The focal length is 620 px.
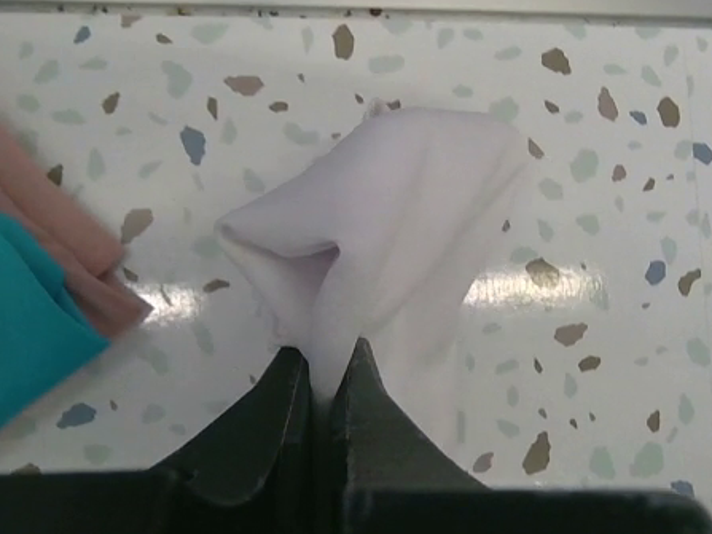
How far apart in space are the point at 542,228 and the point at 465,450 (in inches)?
5.24

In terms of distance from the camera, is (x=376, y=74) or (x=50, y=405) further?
(x=376, y=74)

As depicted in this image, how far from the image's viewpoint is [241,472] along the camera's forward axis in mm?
74

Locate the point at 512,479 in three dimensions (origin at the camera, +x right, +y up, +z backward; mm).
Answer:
(87, -118, -349)

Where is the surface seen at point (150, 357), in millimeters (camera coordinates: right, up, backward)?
(-108, -48, -329)

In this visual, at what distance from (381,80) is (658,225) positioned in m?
0.187

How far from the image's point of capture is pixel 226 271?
1.102 ft

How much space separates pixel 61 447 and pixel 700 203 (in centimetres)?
38.7

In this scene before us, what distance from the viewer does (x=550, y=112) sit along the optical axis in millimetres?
363

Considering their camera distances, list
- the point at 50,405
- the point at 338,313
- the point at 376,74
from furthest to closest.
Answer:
1. the point at 376,74
2. the point at 50,405
3. the point at 338,313

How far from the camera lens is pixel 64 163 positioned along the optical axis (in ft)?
1.080

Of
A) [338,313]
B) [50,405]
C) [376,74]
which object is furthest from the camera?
[376,74]

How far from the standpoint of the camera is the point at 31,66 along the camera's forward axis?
330 millimetres

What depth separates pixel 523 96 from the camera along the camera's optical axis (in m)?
0.362

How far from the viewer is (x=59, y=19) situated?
13.07 inches

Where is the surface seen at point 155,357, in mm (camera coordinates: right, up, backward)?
(-106, -48, -330)

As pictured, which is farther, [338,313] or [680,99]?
[680,99]

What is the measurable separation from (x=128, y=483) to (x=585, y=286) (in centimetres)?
35.7

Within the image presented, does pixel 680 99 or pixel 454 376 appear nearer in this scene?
pixel 454 376

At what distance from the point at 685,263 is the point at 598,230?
0.059m

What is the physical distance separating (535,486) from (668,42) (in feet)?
1.365

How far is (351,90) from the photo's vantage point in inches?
13.77

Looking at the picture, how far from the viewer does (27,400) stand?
0.912 feet
